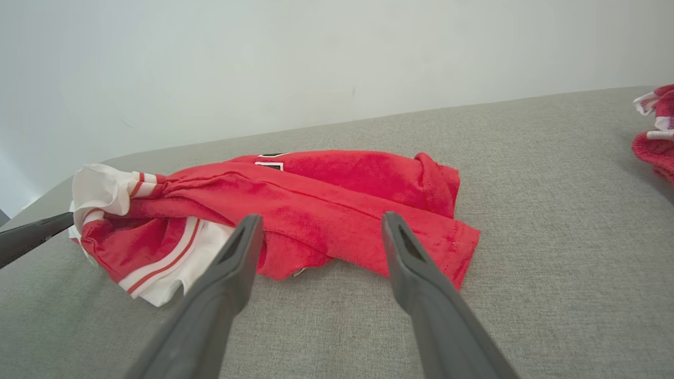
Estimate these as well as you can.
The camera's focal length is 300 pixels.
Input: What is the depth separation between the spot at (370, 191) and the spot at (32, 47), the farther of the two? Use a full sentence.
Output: The front-to-back separation from the spot at (370, 191) back to the spot at (32, 47) is 44.1 cm.
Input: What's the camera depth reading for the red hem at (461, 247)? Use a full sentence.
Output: The estimated depth of the red hem at (461, 247) from the camera is 18.7 cm.
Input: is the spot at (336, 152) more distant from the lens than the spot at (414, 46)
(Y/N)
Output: N.
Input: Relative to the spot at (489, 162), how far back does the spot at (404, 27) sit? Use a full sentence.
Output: The spot at (404, 27) is more remote from the camera than the spot at (489, 162) by 24.7 cm.
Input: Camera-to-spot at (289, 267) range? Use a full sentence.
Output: Looking through the camera, the spot at (289, 267) is about 19.1 cm away.
